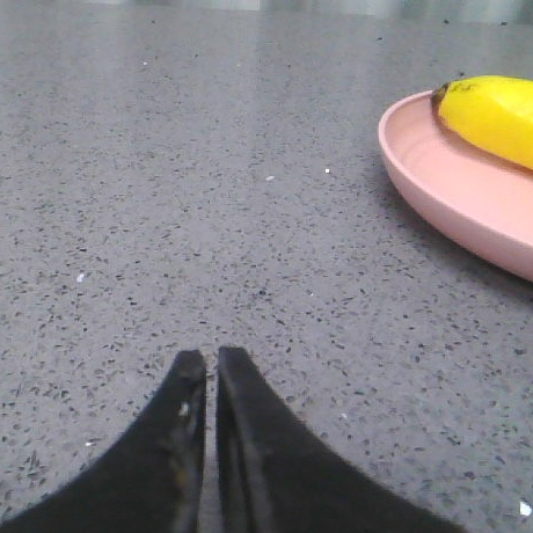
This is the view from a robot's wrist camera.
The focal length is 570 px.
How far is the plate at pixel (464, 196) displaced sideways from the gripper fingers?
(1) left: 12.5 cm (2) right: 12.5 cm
(2)

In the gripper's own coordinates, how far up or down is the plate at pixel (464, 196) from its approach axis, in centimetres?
up: 0.1 cm

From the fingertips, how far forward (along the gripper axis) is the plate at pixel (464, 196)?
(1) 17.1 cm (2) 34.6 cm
(1)

